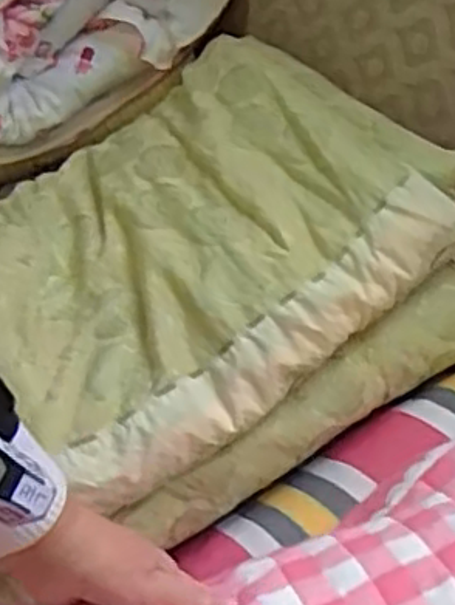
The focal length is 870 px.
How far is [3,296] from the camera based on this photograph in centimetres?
74.4

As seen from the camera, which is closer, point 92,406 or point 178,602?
point 178,602

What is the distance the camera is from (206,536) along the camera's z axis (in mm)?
730

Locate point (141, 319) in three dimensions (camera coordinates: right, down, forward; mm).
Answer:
(-71, 13, 724)

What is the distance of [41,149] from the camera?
0.926 m

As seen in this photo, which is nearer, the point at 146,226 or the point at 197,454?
the point at 197,454

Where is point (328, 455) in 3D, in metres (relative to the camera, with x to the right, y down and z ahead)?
(0.085, 0.126, 0.750)

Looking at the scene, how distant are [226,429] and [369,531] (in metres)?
0.136

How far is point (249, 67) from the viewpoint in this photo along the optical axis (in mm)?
827

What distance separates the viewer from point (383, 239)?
2.323ft

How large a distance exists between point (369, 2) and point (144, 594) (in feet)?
1.900

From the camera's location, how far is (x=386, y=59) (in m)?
0.834

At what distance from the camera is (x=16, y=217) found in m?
0.803

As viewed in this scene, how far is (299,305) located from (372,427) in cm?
13.2

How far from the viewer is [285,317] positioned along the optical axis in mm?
694

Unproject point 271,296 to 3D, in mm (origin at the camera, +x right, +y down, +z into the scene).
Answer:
(35, -6, 699)

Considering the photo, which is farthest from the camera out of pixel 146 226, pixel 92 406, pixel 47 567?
pixel 146 226

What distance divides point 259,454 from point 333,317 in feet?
0.406

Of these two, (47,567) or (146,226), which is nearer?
(47,567)

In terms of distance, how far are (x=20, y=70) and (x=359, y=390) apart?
48.6 cm

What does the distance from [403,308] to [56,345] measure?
0.291 m

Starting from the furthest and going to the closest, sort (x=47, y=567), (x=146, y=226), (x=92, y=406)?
(x=146, y=226) > (x=92, y=406) > (x=47, y=567)

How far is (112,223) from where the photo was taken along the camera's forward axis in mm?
781
